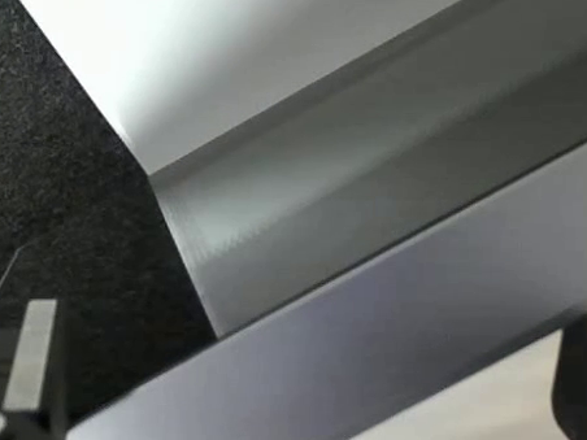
**Question:** Pixel 30,114 vs pixel 269,107: how much deeper into the scene is the first?
A) 42.1 cm B) 183.0 cm C) 87.8 cm
**Answer:** C) 87.8 cm

**Question:** Which one's nearer, pixel 326,30 or pixel 16,404?
A) pixel 16,404 B) pixel 326,30
**Answer:** A) pixel 16,404

**Question:** I need the actual distance from pixel 16,404 to pixel 326,30, not the on-screen one.
A) 31.2 cm B) 15.4 cm
**Answer:** A) 31.2 cm

**Question:** Give the 3D distance separating pixel 30,114 and pixel 51,158.
A) 7.3 cm B) 4.2 cm
**Answer:** A) 7.3 cm

**Question:** How far is pixel 44,69 away from pixel 135,97?
A) 278.3 cm B) 95.0 cm C) 162.6 cm
**Answer:** B) 95.0 cm

